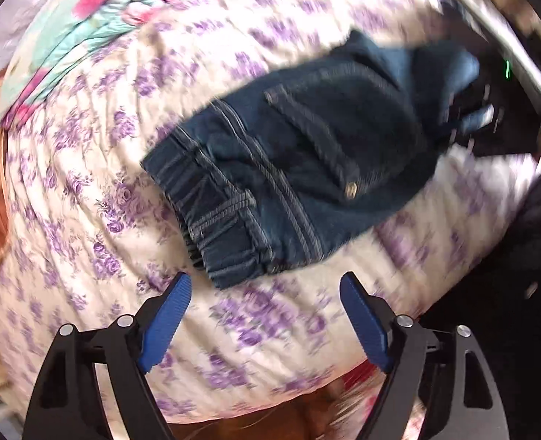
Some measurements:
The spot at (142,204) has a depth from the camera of 20.8 centimetres.
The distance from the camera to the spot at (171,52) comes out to 22.0 centimetres.
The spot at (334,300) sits 19.2 centimetres from the camera.
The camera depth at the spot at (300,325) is 19.0 centimetres.
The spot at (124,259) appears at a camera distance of 20.5 centimetres.
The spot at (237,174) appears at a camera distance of 17.2 centimetres.
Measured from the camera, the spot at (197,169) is 17.0 centimetres away.
